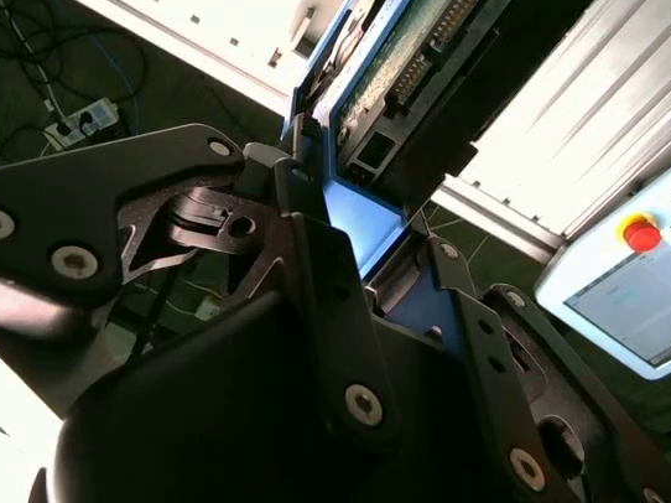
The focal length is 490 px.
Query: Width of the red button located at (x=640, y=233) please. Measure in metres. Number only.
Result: 0.033
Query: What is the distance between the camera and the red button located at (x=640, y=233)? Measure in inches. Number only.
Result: 17.9
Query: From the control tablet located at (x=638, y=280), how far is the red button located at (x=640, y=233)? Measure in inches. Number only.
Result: 3.1
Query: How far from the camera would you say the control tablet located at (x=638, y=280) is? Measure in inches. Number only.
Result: 19.8
